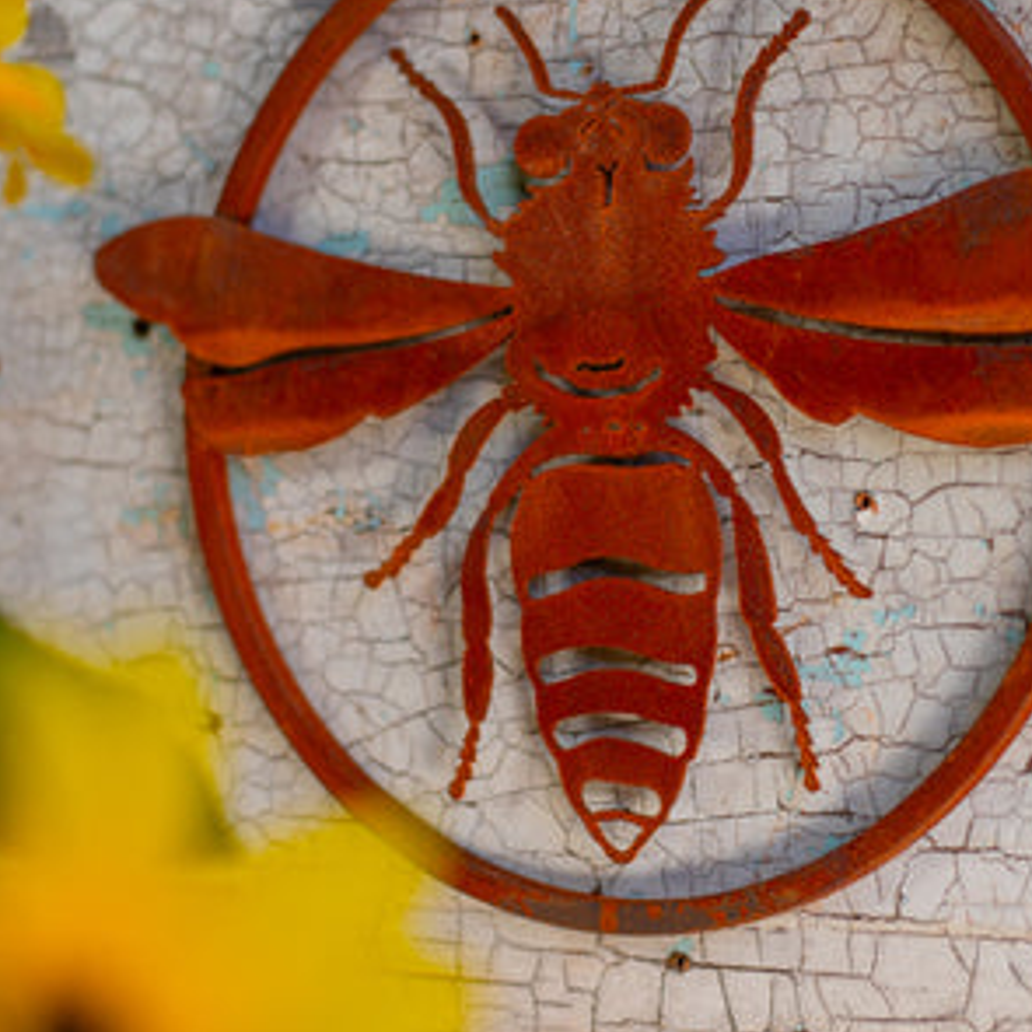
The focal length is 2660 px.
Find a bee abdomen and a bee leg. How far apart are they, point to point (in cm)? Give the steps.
Bee abdomen: pixel (620, 631), depth ≈ 62.5 cm
Bee leg: pixel (484, 606), depth ≈ 64.4 cm
Gap across the image ≈ 3.4 cm
Depth gap = 64.4 - 62.5 = 1.9 cm
Straight-line distance = √(gap across the image² + depth gap²) = √(3.4² + 1.9²) = 3.9 cm
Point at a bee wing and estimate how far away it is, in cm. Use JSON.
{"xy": [998, 253], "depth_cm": 59.0}
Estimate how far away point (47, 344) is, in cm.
70.3
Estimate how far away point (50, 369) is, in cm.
70.2
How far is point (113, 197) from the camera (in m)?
0.698
